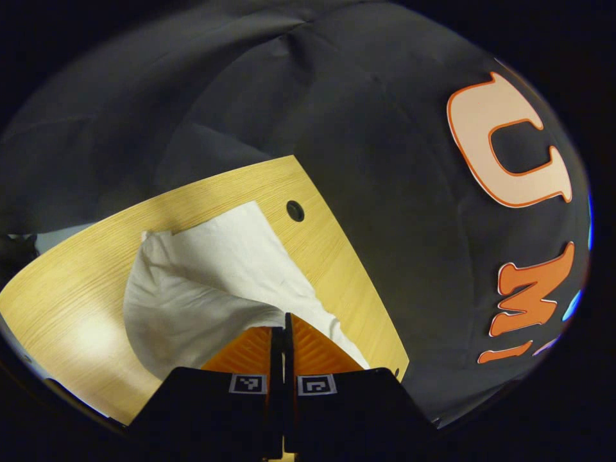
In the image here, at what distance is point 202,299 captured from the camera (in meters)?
0.222

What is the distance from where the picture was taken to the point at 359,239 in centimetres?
60.2

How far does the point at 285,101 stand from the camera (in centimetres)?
41.0

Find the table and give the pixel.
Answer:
(85, 256)

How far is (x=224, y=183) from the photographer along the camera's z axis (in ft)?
1.195

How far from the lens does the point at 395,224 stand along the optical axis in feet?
1.687

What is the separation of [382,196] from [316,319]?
370 mm

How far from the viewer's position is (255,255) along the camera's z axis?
351 millimetres

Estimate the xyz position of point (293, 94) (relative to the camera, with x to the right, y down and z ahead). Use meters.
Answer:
(-0.022, -0.378, 0.393)

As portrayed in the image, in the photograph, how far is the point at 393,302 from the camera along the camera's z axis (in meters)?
0.648

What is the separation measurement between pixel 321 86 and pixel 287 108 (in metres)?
0.112

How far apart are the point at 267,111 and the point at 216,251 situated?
409 mm

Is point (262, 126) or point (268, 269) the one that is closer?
point (268, 269)

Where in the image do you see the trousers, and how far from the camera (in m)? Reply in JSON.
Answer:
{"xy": [205, 276], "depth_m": 0.266}

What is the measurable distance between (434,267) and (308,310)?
15.16 inches

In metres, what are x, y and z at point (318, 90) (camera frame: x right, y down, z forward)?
(0.039, -0.379, 0.382)

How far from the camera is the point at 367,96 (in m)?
0.369

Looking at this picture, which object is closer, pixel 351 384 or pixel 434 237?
pixel 351 384

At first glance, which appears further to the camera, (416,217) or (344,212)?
(344,212)
